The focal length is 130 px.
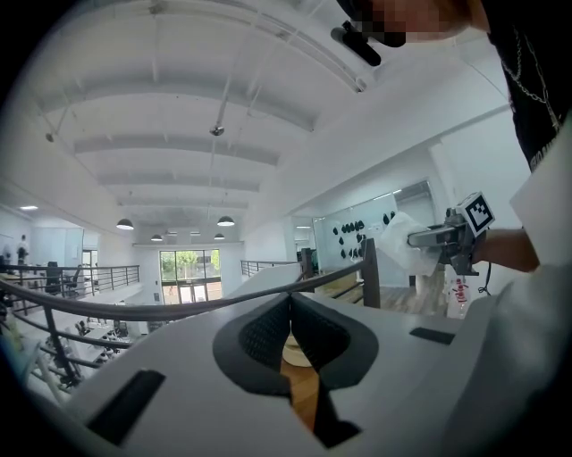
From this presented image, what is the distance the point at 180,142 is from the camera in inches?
86.62

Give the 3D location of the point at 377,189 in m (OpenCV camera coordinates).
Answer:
(2.089, -0.869, 2.696)

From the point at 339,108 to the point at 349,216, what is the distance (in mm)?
2842

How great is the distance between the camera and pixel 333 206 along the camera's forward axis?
12.606 ft

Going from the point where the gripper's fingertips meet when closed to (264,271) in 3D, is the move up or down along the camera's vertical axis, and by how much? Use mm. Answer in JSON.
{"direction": "down", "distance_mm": 726}

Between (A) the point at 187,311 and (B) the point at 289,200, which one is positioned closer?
(A) the point at 187,311

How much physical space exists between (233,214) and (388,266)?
21.213 feet

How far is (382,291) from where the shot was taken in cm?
261.9

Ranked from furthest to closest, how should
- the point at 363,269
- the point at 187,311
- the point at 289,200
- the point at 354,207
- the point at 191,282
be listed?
the point at 191,282 → the point at 354,207 → the point at 289,200 → the point at 363,269 → the point at 187,311

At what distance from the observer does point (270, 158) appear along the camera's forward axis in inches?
134.48

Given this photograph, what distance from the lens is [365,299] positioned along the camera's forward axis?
1380 mm

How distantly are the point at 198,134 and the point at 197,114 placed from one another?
1.712ft

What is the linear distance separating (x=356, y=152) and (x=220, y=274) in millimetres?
7261

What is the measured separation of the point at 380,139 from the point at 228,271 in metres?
7.350

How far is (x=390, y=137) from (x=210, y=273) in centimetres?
782.5

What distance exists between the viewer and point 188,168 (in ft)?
10.167

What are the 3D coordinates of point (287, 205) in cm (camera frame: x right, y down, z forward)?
(2.0, -52.0, 319.3)

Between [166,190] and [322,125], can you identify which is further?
[166,190]

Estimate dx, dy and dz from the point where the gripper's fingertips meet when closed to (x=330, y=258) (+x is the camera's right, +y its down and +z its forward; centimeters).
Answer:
(146.9, 99.8, 426.4)

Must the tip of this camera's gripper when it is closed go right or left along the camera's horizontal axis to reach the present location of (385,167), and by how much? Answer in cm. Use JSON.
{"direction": "right", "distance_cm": 129.8}

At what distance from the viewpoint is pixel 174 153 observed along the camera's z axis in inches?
95.99

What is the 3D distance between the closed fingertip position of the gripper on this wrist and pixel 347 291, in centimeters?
140.6

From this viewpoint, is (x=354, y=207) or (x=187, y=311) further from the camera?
(x=354, y=207)

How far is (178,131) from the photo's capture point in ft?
6.366

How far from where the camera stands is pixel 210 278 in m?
6.079

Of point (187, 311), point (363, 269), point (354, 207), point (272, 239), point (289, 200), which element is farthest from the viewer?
point (272, 239)

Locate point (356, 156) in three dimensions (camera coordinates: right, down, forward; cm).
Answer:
(98.5, -100.5, 165.8)
